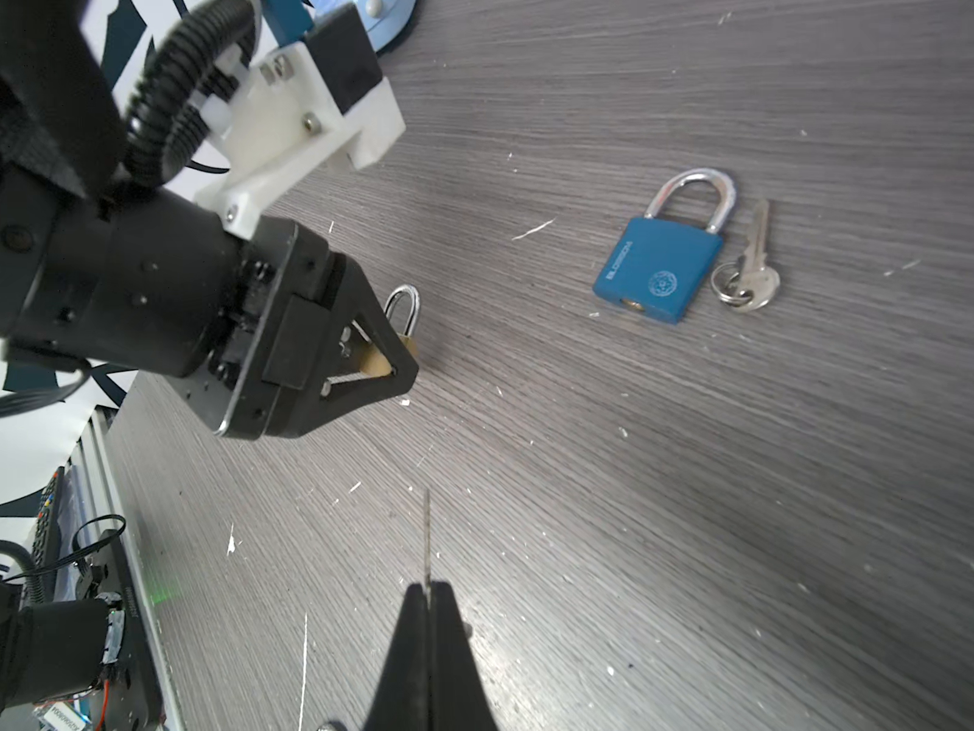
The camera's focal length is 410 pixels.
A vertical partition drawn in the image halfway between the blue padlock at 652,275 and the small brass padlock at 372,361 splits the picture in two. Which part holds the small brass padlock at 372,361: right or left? left
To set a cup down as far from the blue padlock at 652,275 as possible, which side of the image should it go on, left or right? left
